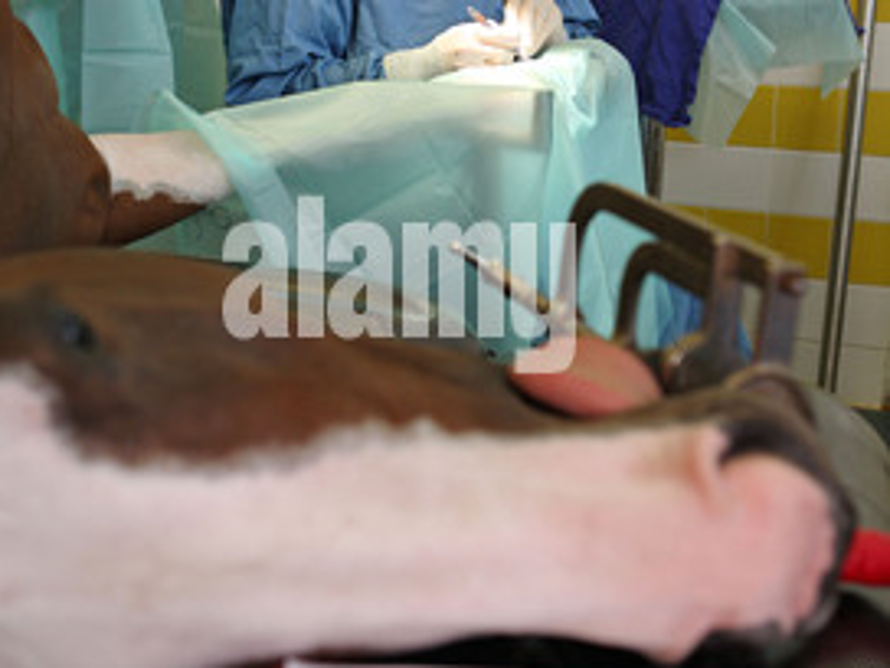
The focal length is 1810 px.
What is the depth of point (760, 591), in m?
1.81
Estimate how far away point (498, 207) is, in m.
2.80
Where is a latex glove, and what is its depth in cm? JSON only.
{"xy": [453, 54], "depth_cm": 337.1}
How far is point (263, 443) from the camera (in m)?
1.79
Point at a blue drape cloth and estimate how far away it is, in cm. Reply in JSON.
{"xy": [443, 178], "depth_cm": 283.0}
